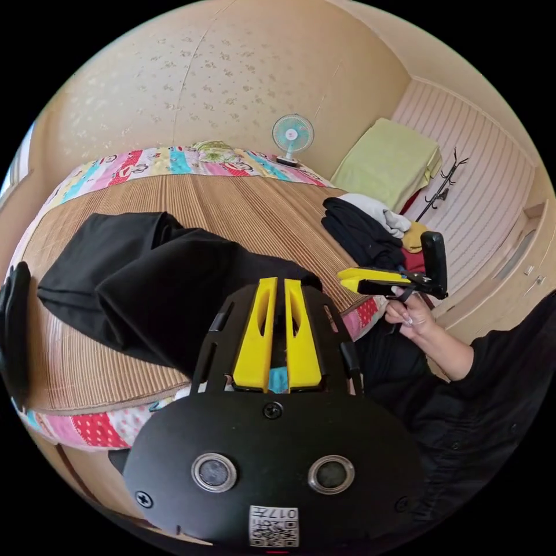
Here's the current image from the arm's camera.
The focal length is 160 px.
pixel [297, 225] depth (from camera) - 56 centimetres
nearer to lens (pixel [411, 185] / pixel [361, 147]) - pixel [411, 185]
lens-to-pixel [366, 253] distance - 54 centimetres
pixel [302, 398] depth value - 5 centimetres
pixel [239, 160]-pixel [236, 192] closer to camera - pixel [236, 192]
